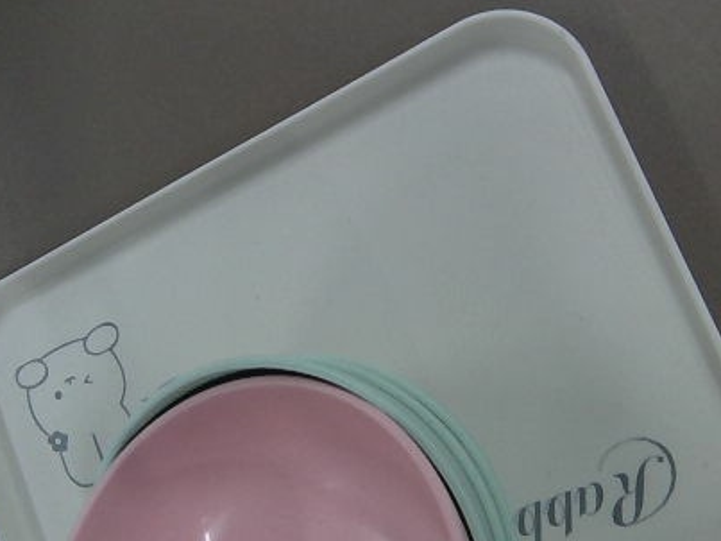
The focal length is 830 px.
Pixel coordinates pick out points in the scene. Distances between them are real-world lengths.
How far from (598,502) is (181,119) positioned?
22.4 cm

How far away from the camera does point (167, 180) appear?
1.156ft

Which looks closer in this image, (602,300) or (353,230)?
(602,300)

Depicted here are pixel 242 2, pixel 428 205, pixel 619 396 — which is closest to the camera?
pixel 619 396

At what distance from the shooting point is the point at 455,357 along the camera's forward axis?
1.011ft

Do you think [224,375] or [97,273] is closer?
[224,375]

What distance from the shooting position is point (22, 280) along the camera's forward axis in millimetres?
369

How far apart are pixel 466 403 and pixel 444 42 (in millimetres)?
133

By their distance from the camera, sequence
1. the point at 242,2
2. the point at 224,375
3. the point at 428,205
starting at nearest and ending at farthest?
the point at 224,375
the point at 428,205
the point at 242,2

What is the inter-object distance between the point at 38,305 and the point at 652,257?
0.26 m

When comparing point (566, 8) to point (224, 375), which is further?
point (566, 8)

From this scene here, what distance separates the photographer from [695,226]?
0.29 metres

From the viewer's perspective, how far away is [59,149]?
371mm

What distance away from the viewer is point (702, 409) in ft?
0.92

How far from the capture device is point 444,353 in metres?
0.31

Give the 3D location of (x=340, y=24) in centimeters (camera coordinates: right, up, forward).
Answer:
(-0.8, 9.6, 33.0)

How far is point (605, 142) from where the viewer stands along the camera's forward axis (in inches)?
11.61

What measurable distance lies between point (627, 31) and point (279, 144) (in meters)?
0.13

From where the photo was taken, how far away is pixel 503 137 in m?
0.31

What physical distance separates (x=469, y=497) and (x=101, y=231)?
8.25 inches

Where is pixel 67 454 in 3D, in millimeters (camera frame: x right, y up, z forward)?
(-131, -82, 362)

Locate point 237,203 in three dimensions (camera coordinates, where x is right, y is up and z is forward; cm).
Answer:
(-5.1, 2.8, 34.0)

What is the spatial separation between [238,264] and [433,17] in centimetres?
12.2
